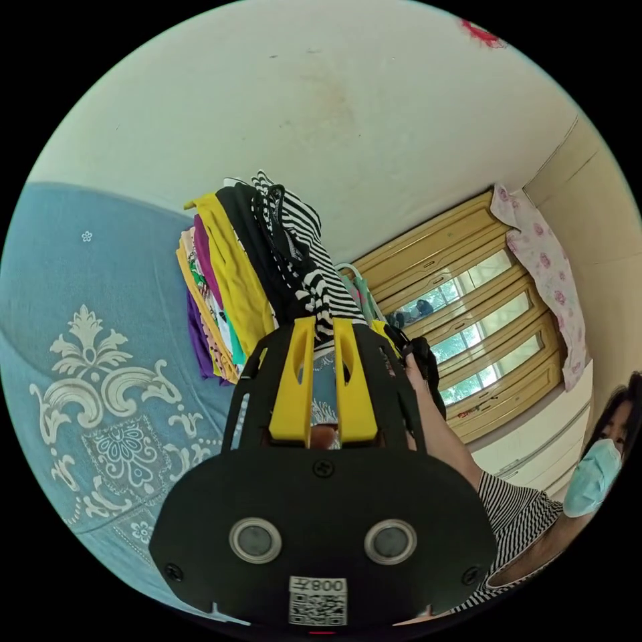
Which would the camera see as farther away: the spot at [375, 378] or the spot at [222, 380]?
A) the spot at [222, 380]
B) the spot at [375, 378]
A) the spot at [222, 380]
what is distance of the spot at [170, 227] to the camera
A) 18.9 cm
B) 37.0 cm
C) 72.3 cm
B) 37.0 cm
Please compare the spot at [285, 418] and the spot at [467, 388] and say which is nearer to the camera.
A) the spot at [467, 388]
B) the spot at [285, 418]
B) the spot at [285, 418]
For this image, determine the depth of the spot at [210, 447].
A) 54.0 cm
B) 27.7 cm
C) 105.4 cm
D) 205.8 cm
B) 27.7 cm
